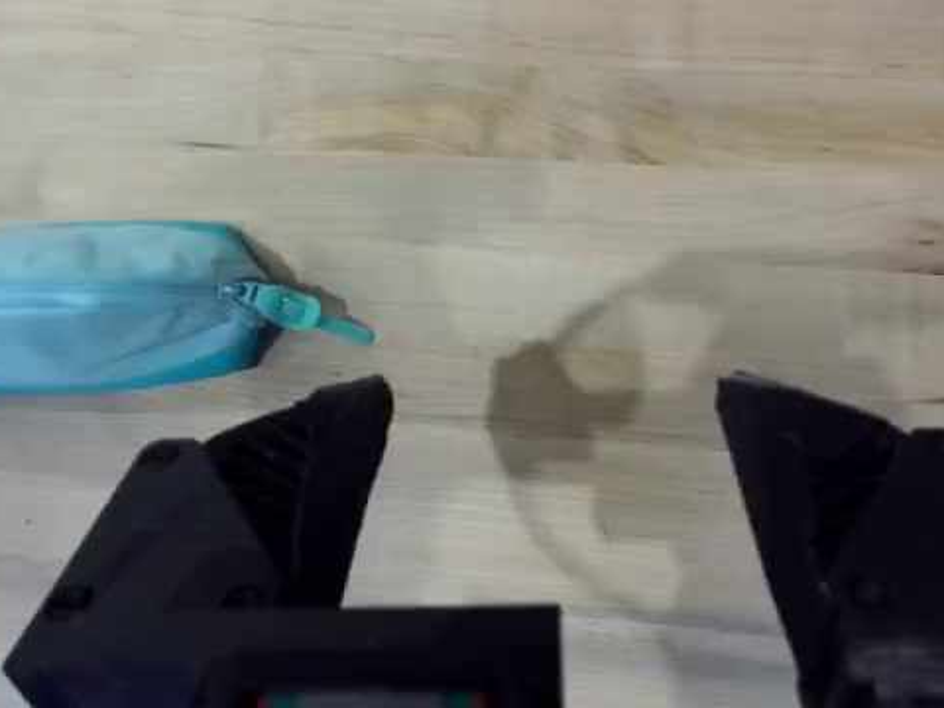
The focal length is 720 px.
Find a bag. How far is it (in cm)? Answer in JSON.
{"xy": [105, 305], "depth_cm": 29.8}
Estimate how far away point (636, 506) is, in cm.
35.3
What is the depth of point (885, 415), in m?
0.339
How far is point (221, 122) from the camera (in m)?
0.375
